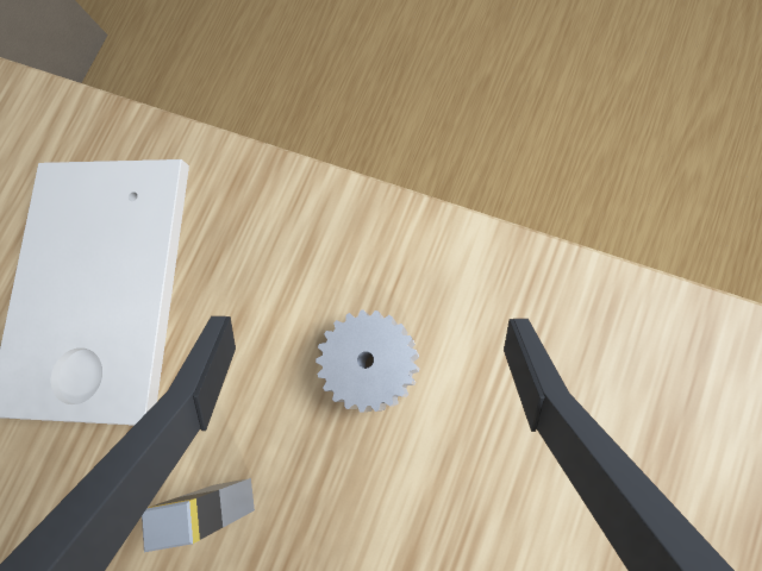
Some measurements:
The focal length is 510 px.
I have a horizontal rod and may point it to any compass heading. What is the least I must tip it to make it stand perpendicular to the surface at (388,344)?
~90°
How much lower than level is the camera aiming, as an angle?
~75°
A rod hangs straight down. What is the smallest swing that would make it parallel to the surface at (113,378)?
~90°
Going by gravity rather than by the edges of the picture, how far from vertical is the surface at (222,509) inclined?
~0°
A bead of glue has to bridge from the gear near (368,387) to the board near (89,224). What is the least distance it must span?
~8.7 cm
